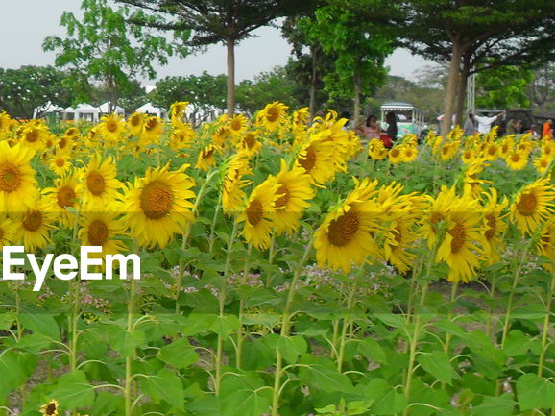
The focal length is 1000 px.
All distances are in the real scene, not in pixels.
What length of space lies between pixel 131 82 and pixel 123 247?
5828cm

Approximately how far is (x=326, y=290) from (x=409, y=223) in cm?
65

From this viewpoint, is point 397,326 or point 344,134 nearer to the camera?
point 397,326

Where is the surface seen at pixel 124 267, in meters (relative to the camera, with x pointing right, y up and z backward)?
(-0.45, -0.17, -2.88)

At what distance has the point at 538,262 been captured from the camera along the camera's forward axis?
444 cm

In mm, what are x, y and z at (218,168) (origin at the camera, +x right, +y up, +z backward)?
(-148, 98, -2496)

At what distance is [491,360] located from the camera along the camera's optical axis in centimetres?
287

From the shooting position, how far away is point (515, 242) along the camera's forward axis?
401 cm

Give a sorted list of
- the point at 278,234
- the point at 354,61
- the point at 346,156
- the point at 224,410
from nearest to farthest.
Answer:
the point at 224,410 < the point at 278,234 < the point at 346,156 < the point at 354,61

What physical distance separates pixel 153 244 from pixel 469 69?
1547 inches

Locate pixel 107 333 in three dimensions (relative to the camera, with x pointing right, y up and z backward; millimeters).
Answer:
(-438, -324, -2532)

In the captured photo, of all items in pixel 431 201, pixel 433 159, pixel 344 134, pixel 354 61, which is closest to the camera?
pixel 431 201

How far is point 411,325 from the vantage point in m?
2.78

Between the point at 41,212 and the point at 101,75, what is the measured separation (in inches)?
2106

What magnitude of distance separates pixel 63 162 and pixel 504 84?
65978mm

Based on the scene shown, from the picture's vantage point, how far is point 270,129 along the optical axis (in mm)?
7665

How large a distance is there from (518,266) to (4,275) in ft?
5.42

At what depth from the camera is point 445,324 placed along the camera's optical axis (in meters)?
2.66

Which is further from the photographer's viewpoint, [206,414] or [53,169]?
[53,169]

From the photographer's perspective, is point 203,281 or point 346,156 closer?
point 203,281

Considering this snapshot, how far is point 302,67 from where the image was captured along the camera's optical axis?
56.8 meters

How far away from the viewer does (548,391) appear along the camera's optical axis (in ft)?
8.48

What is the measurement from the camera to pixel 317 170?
3.14m
